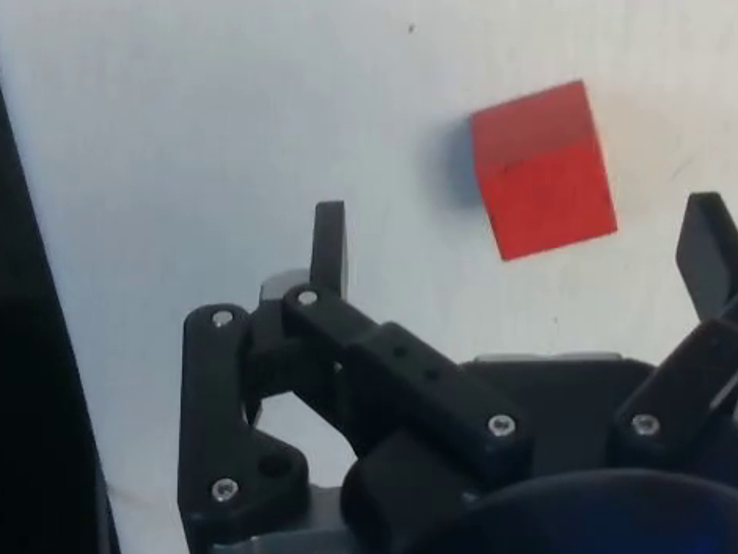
The estimated depth of the red block from the camera is 38cm.
Measured across, the red block comes to 5cm.
